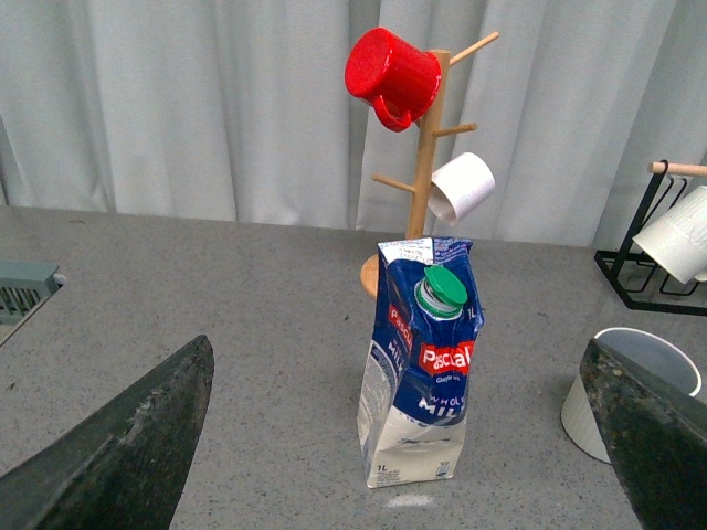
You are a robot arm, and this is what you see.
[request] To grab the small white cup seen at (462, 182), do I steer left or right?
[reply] right
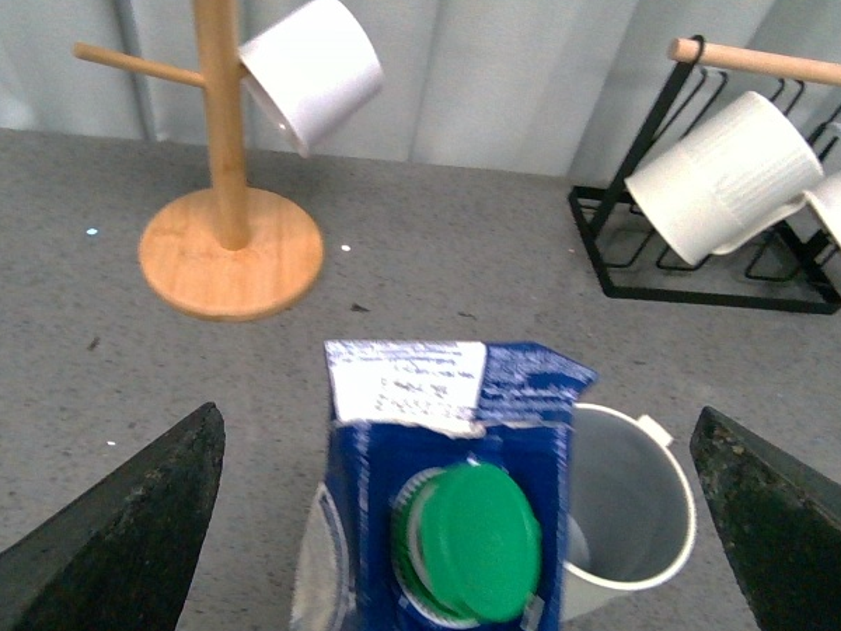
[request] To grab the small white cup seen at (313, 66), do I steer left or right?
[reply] left
